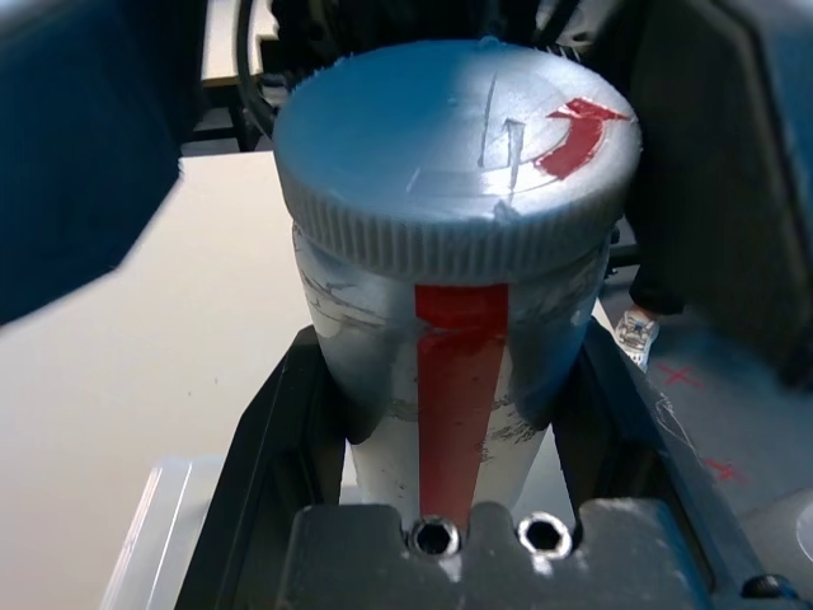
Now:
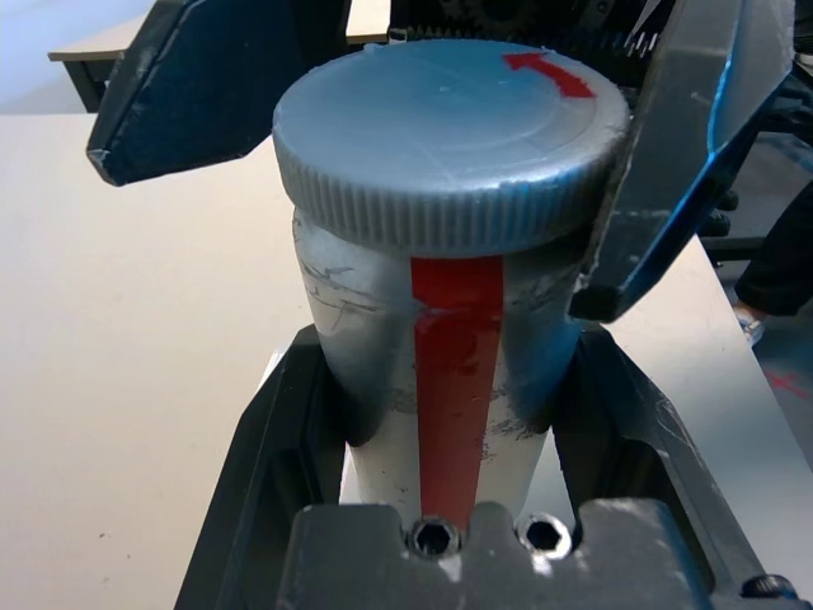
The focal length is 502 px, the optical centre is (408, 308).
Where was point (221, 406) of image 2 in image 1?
[93, 508]
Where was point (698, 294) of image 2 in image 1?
hidden
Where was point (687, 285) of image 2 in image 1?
hidden
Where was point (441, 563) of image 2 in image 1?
on the gripper
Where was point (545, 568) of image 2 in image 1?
on the gripper
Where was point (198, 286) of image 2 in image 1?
[66, 371]
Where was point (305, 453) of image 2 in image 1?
on the gripper
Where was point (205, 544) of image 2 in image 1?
on the gripper
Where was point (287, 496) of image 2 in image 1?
on the gripper
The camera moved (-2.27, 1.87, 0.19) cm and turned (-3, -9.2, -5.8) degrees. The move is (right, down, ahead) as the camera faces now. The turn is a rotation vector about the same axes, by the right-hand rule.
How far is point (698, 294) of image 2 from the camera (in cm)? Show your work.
Match in image 1: hidden, so can't triangulate
Depth by eye ≈ 33.1 cm
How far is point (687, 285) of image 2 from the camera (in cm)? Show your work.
Match in image 1: hidden, so can't triangulate
Depth by eye ≈ 33.8 cm
